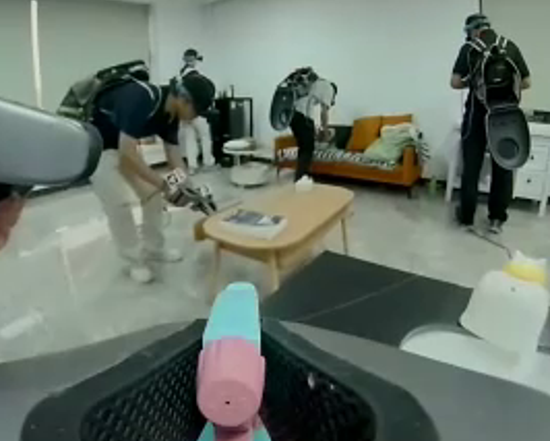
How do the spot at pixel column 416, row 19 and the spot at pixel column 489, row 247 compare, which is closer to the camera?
the spot at pixel column 489, row 247

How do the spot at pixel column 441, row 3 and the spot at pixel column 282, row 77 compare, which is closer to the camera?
the spot at pixel column 441, row 3

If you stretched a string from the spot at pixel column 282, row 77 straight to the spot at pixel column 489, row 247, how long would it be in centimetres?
334cm

